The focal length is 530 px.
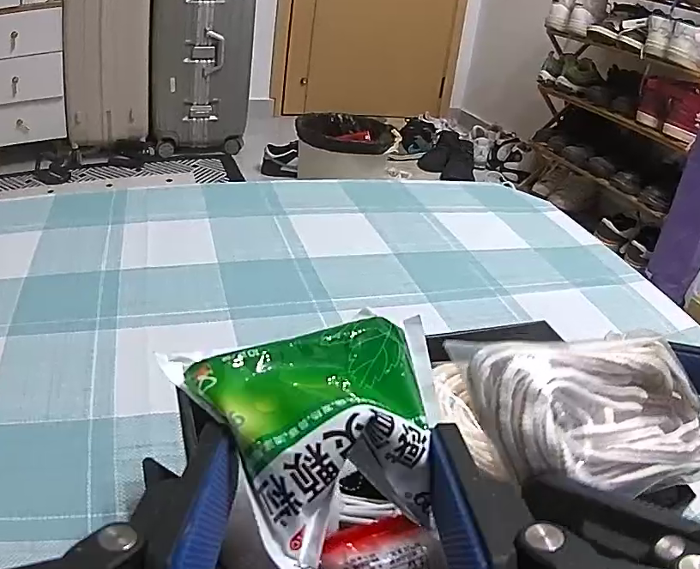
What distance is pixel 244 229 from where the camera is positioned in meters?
0.447

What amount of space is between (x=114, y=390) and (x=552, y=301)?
336 mm

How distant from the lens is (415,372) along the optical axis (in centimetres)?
13.9

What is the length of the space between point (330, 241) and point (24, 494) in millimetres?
314

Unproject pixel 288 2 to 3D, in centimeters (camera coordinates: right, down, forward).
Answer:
(-25.6, -122.4, 204.1)

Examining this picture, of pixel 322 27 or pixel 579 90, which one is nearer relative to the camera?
pixel 579 90

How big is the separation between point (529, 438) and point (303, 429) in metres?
0.070

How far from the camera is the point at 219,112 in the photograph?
5.699 feet

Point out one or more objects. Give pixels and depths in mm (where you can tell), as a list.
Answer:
- shoe rack [637,74]: 1395 mm
- teal checked tablecloth [131,297]: 342 mm
- lace bag [594,417]

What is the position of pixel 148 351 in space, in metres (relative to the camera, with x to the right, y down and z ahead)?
(-0.121, 0.040, 0.300)

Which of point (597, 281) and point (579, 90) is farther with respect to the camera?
point (579, 90)

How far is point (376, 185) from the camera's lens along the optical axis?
57.3cm

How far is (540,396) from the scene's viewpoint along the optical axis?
14.3 cm

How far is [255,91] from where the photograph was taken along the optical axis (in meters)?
2.226

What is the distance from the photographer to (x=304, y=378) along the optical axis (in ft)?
0.398

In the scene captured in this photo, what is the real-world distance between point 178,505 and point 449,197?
1.725 ft

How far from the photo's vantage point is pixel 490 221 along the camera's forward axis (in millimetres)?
533

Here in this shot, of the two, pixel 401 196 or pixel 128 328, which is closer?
pixel 128 328
